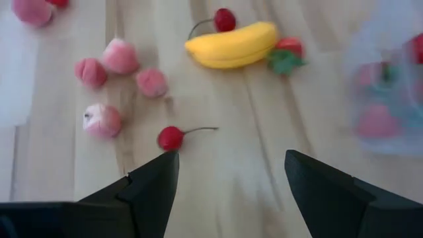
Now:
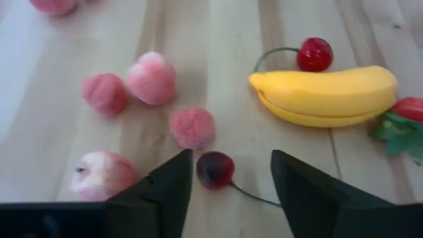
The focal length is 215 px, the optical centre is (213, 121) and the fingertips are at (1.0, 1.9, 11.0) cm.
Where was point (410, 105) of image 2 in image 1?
[284, 41]
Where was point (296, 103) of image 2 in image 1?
[214, 54]
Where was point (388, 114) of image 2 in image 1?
[275, 50]
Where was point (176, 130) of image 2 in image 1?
[142, 85]
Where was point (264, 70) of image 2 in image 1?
[194, 37]
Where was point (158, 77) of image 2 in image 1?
[123, 54]
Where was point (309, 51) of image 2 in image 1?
[219, 18]
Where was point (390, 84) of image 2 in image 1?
[269, 30]
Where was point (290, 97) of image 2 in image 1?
[210, 51]
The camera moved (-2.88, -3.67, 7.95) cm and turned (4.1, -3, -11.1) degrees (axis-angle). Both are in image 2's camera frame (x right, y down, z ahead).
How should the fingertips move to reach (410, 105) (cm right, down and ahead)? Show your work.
Same point in image 1: (284, 41)
Lens distortion: small
Without the rotation = (284, 41) rotated by (-4.1, 3, 11.1) degrees = (308, 73)
Disparity in x = 308 − 410 = -102 px
Pixels from centre = 308 − 213 = 95 px
Depth = (focal length × move right − pixels from centre × move ahead) ÷ disparity = (215 × (-2.88) − 95 × 7.95) ÷ (-102) = (-619.2 − 755.25) ÷ (-102) = -1374.45 ÷ (-102) = 13.5 cm
Right of the camera ≈ 12.6 cm
Down from the camera ≈ -1.0 cm
Offset = (right, down, depth) − fingertips = (12.6, -1.0, 13.5) − (1.0, 1.9, 11.0) = (11.6, -2.9, 2.5) cm
Is that point where the fingertips would close? no
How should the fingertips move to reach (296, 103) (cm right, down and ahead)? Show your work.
Same point in image 1: (214, 54)
Lens distortion: small
Without the rotation = (214, 54) rotated by (-4.1, 3, 11.1) degrees = (236, 73)
Disparity in x = 236 − 296 = -60 px
Pixels from centre = 236 − 213 = 23 px
Depth = (focal length × move right − pixels from centre × move ahead) ÷ disparity = (215 × (-2.88) − 23 × 7.95) ÷ (-60) = (-619.2 − 182.85) ÷ (-60) = -802.05 ÷ (-60) = 13.4 cm
Right of the camera = (x − centre x) × depth ÷ focal length = (296 − 213) × 13.4 ÷ 215 = 5.2 cm
Down from the camera = (y − centre y) × depth ÷ focal length = (103 − 121) × 13.4 ÷ 215 = -1.1 cm
Offset = (right, down, depth) − fingertips = (5.2, -1.1, 13.4) − (1.0, 1.9, 11.0) = (4.2, -3.0, 2.4) cm
Is that point where the fingertips would close? no
